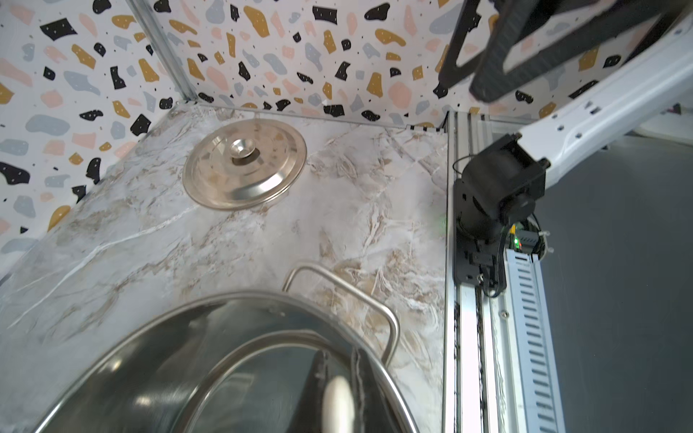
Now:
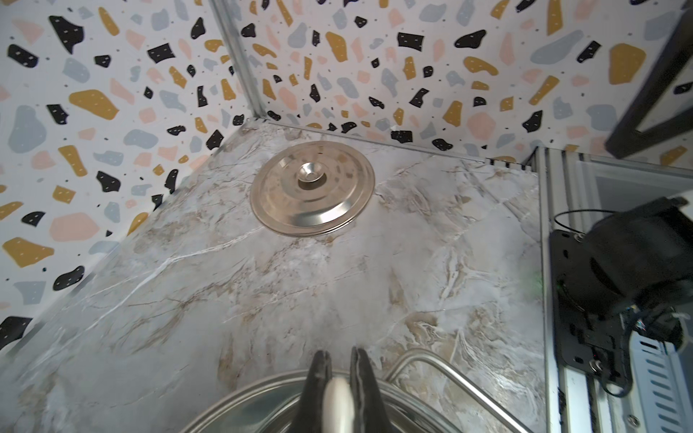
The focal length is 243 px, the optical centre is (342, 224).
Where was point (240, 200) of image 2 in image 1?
[173, 183]
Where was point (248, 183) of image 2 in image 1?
[180, 166]
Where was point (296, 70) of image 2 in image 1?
[221, 47]
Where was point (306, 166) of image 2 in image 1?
[238, 142]
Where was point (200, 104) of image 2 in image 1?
[117, 86]
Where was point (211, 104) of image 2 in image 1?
[130, 86]
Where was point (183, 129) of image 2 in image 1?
[100, 113]
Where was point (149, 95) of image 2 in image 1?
[51, 77]
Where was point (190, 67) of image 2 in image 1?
[97, 45]
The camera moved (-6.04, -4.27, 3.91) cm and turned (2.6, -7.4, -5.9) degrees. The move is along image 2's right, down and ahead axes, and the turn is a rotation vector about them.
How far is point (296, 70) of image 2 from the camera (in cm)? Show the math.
Same point in image 1: (221, 47)
Lens distortion: small, but non-square pixels can throw off triangulation
Depth ≈ 59.3 cm
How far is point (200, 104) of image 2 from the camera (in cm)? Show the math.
Same point in image 1: (117, 86)
Lens distortion: small, but non-square pixels can throw off triangulation
Depth ≈ 56.8 cm
